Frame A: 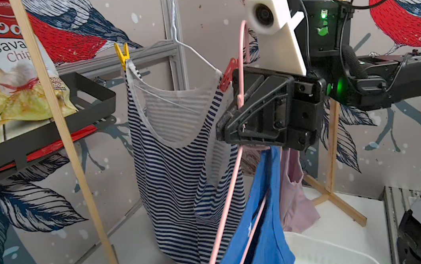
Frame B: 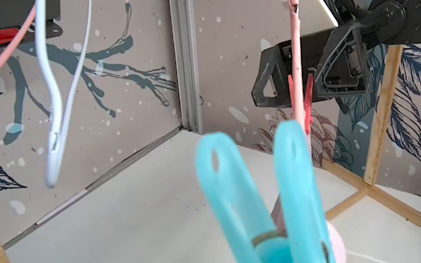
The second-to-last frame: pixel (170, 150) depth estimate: 58.5 cm.
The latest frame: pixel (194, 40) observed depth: 97.0 cm.
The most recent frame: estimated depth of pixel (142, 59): 94.3 cm.
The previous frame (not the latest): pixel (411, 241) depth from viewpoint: 48.0 cm.
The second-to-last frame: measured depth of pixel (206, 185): 54.6 cm.
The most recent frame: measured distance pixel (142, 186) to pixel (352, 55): 57.8 cm.
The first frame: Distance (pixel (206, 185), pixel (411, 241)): 42.6 cm.
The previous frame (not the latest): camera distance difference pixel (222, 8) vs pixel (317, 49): 54.3 cm.
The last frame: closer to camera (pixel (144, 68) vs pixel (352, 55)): Pixel (352, 55).
